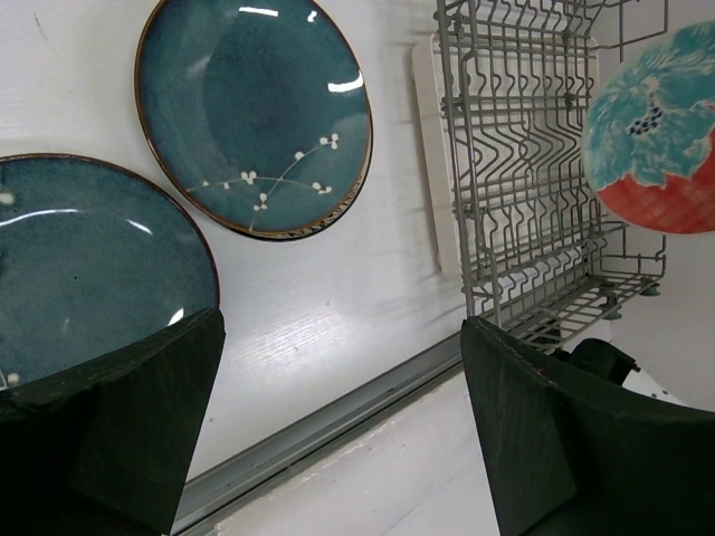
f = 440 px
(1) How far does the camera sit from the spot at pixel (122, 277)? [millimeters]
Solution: 338 millimeters.
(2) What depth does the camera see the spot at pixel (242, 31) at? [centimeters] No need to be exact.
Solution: 37 centimeters.
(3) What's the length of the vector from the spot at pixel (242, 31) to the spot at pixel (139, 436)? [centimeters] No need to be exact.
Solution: 36 centimeters.
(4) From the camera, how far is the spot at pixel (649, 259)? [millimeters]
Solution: 702 millimeters.
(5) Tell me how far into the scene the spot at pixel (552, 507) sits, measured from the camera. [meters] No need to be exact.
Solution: 0.08 meters.
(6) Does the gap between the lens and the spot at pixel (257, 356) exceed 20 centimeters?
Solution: Yes.
